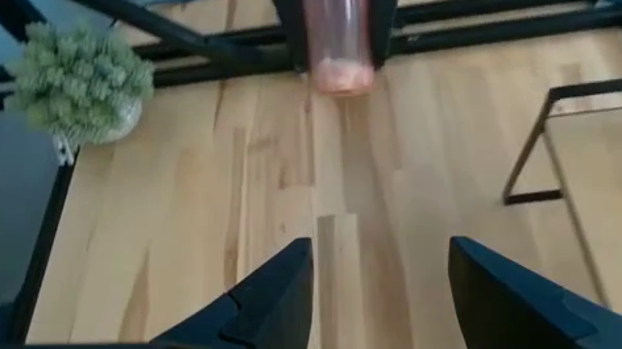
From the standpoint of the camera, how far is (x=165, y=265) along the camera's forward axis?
1.563 feet

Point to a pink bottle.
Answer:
(339,16)

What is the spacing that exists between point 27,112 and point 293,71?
0.305 metres

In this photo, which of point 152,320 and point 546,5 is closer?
point 152,320

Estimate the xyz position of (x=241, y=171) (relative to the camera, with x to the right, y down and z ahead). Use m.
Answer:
(-0.080, -0.003, 0.516)

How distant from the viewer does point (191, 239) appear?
48.5 cm

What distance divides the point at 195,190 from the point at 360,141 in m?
0.203

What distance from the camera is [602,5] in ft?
1.690

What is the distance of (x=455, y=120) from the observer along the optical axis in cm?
49.3

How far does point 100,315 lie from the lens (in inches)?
18.20

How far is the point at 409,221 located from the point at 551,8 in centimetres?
35.7

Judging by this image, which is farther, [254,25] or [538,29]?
[254,25]

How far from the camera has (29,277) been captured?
1.644 feet

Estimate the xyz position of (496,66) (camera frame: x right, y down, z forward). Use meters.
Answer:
(0.233, -0.136, 0.519)

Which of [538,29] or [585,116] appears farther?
[538,29]

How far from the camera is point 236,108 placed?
1.852 ft

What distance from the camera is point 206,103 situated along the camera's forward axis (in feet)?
1.899

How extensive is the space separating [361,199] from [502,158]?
0.163 m
